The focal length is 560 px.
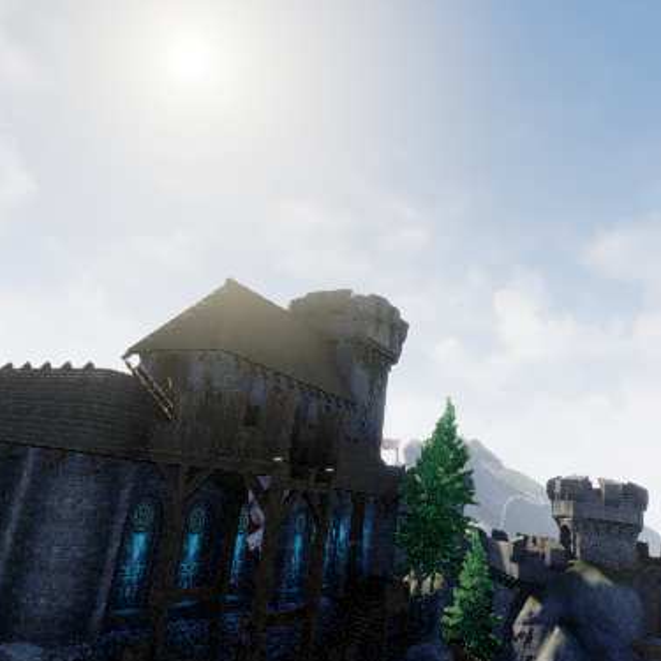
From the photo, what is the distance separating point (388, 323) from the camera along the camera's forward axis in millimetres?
46317

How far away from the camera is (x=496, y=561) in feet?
191

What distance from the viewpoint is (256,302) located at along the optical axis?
36697 mm

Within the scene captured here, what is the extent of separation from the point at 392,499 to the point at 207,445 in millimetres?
24359

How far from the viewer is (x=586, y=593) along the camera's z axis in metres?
47.1

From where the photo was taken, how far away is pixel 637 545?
2060 inches

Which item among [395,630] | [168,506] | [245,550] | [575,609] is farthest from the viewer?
[575,609]

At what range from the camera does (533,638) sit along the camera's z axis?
46.6 m

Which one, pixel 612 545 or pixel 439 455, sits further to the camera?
pixel 612 545

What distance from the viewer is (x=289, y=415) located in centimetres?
1759

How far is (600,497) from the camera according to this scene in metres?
51.0

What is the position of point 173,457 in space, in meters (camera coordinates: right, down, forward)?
(-5.44, 4.40, 19.52)

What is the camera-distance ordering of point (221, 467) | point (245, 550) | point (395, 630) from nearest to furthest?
point (221, 467) < point (245, 550) < point (395, 630)

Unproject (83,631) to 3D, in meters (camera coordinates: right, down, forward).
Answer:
(-8.26, 10.07, 19.09)

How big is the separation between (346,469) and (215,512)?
474 inches

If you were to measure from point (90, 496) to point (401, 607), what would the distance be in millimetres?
20844

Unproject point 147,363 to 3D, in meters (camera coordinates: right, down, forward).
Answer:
(-10.46, 1.96, 31.94)

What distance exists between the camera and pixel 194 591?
63.2 ft

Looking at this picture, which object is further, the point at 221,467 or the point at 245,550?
the point at 245,550

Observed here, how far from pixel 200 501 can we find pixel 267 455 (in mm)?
8059

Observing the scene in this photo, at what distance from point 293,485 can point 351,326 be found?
26.2 metres

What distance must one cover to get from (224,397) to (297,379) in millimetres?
15817

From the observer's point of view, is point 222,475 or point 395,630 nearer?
point 222,475
